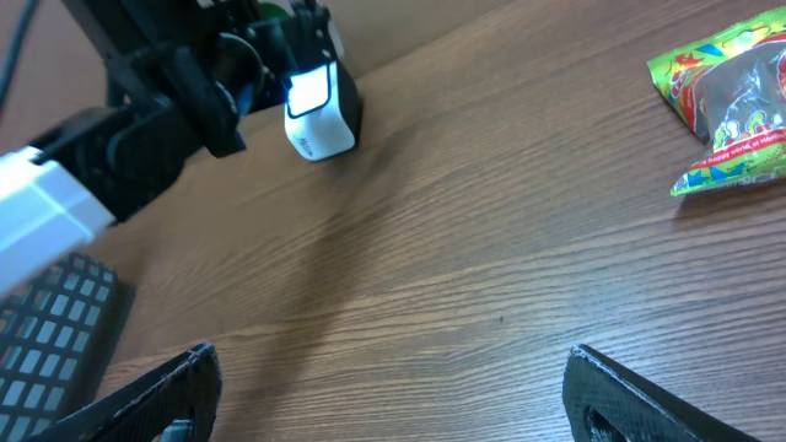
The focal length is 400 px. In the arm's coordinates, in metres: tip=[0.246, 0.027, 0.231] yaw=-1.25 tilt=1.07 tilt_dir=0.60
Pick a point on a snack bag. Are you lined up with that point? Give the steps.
Snack bag: at (719, 77)
Spot straight below the gripper: (550, 437)
Gap right in the picture: about 0.168 m
Gap up in the picture: about 0.214 m
Picture right, in the arm's axes = (cos(yaw), sin(yaw)) = (cos(-1.25), sin(-1.25)) = (0.315, -0.949)
Picture up, in the arm's axes = (-sin(yaw), cos(yaw)) = (0.949, 0.315)
Move = gap right * picture right + gap up * picture up = 0.168 * (0.315, -0.949) + 0.214 * (0.949, 0.315) = (0.256, -0.092) m
New position = tip + move = (0.246, 0.027) + (0.256, -0.092) = (0.502, -0.065) m
Length of the move = sqrt(0.256^2 + (-0.092)^2) = 0.272 m
Lined up (within 0.02 m)? 0.272 >= 0.02, so no
